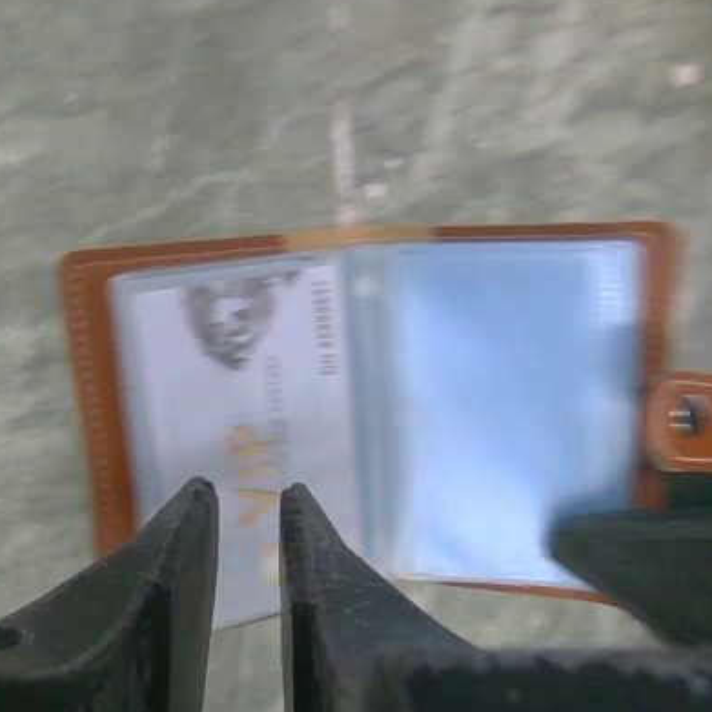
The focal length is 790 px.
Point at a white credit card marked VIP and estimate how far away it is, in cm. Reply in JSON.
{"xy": [241, 410], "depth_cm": 19.4}
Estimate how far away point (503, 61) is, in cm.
21.7
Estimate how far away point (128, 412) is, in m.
0.191
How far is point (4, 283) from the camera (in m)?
0.184
